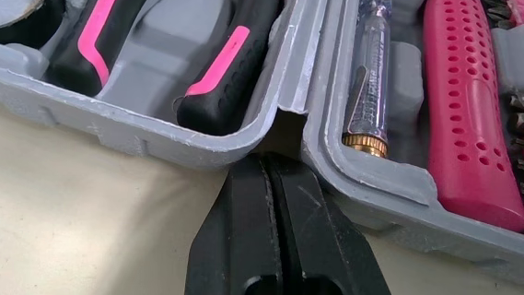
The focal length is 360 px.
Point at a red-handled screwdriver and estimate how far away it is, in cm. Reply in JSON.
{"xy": [470, 169], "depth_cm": 9.0}
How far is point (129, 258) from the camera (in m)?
0.08
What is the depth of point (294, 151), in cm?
9.7
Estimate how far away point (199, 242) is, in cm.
6.8
